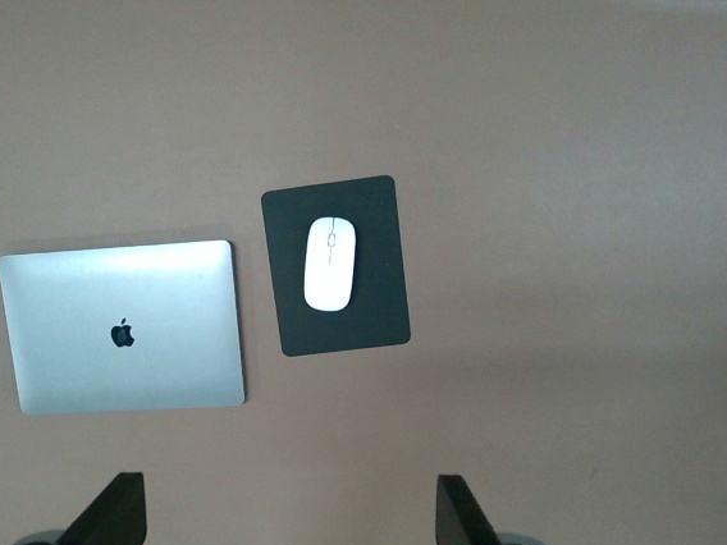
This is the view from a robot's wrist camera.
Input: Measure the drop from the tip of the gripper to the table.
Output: 46.7 centimetres
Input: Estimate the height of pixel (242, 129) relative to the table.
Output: 0.0 centimetres
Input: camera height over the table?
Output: 62.0 centimetres
